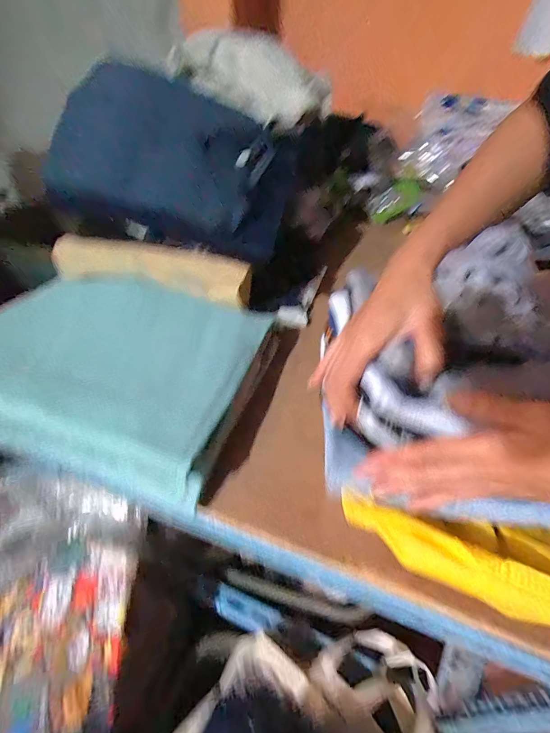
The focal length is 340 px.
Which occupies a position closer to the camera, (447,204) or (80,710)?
(447,204)

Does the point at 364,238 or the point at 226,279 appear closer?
the point at 226,279

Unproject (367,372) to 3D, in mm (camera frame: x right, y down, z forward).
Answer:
(73, 5, 266)

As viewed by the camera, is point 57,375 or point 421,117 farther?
point 421,117

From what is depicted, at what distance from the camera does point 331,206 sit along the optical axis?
818 millimetres

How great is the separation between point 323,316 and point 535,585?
0.73 metres

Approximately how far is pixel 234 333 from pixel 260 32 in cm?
57.0

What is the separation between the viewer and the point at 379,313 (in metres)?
0.28

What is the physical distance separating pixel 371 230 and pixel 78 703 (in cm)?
104.8

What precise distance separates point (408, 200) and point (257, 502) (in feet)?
2.98

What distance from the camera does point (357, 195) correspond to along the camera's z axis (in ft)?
2.79

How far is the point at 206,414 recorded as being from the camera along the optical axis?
13.80 inches

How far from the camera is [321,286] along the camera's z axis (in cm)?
63.5

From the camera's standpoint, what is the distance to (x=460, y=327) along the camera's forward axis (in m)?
0.27

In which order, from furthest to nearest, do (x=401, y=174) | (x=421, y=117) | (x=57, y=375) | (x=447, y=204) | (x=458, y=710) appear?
(x=421, y=117) → (x=401, y=174) → (x=458, y=710) → (x=57, y=375) → (x=447, y=204)

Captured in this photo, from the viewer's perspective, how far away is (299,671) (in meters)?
0.50

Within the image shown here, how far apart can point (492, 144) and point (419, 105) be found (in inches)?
35.66

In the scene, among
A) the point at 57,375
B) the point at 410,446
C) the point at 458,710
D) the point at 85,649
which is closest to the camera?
the point at 410,446

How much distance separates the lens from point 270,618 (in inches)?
23.71

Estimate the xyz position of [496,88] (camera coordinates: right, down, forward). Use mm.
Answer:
(666, -837, 1018)

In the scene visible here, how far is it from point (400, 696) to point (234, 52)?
3.463 feet

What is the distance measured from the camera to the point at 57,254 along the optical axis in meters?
0.57

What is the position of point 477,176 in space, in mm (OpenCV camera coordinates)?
(194, -181, 323)
